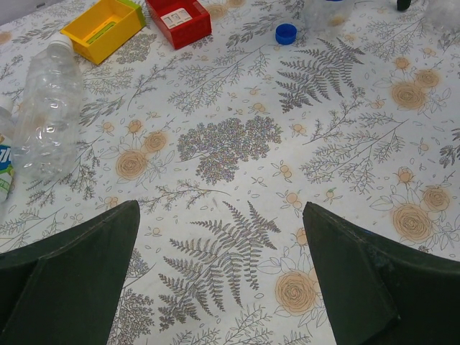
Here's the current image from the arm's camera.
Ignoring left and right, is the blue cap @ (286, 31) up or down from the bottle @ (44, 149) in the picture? up
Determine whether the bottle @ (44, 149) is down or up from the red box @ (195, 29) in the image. down
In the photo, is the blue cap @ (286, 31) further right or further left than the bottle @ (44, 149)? right
